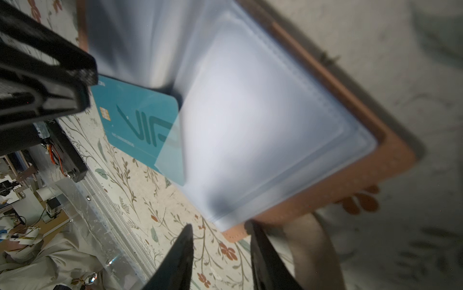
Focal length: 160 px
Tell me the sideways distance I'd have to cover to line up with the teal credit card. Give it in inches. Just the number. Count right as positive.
-2.2

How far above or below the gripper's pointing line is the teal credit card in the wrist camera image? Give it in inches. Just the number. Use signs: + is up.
+2.2

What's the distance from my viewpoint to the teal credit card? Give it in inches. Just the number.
4.2

